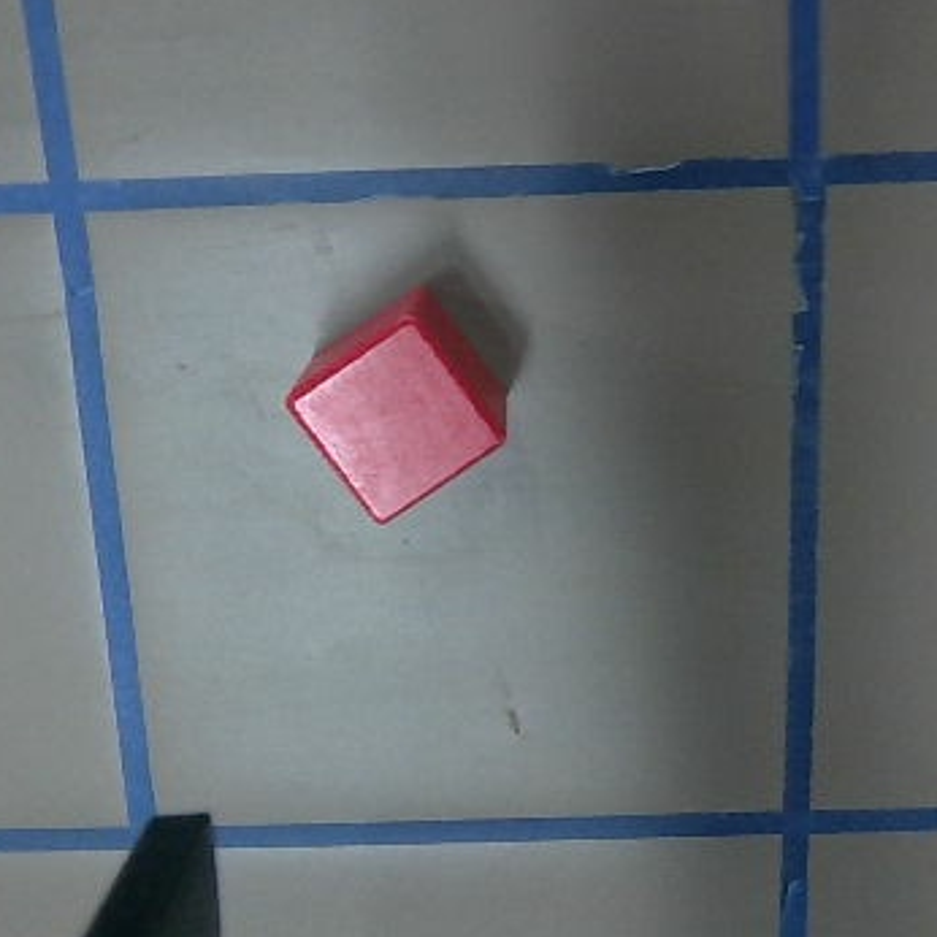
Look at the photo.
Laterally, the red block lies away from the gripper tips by 1.6 inches left.
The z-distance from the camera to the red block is 14.7 inches.
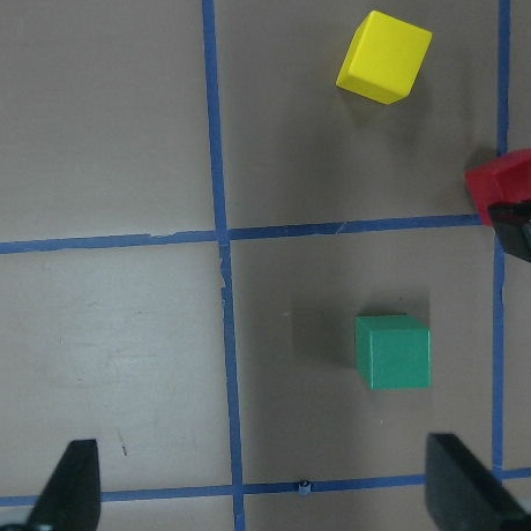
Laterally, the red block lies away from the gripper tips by 8.5 inches right.
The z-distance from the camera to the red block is 16.1 inches.
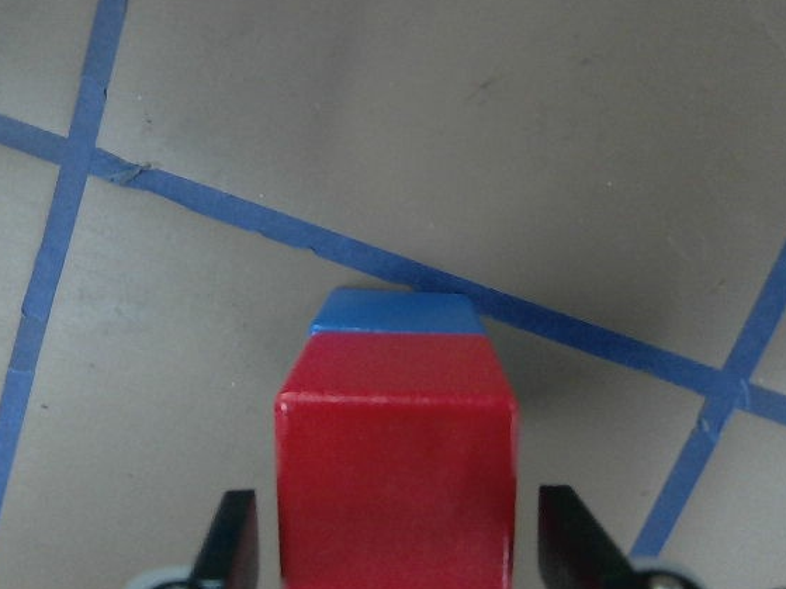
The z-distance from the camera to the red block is 5.2 inches.
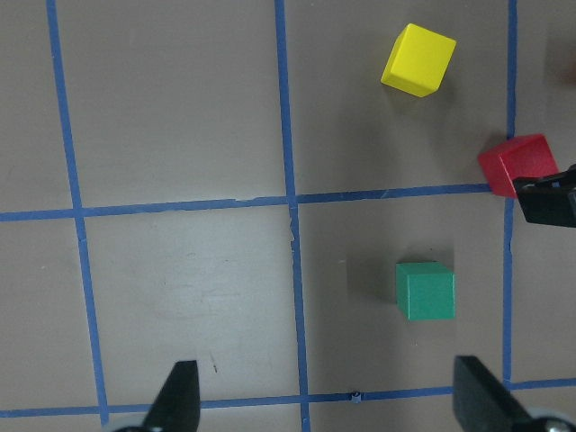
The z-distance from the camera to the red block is 16.1 inches.
